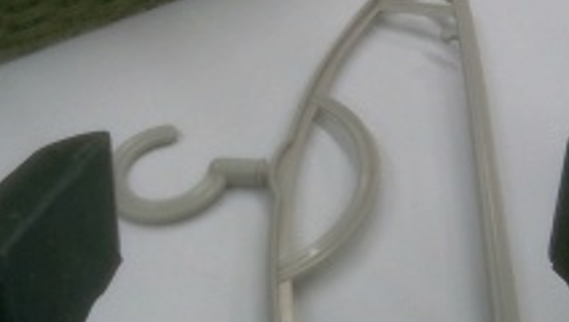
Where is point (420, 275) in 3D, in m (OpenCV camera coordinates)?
(0.056, 0.047, 0.245)

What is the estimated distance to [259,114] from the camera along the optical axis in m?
0.318

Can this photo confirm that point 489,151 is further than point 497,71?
No

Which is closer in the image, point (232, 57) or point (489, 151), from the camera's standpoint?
point (489, 151)

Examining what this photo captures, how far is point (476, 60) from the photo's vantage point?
324 mm

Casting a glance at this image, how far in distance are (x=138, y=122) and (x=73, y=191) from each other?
0.241 meters

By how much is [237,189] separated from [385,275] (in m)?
0.081

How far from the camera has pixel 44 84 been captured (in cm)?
34.3

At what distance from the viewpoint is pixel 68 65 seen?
35.6 cm

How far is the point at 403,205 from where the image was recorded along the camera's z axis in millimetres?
272

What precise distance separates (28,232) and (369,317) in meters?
0.181

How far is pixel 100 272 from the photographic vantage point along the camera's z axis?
0.299 ft

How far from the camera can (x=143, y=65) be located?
35.3 cm

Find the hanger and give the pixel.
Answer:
[344, 165]

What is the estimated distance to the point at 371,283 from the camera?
24.3cm

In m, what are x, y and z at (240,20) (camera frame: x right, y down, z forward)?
(-0.030, -0.095, 0.386)

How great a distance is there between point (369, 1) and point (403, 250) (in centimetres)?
18.4

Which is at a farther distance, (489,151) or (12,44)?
(12,44)
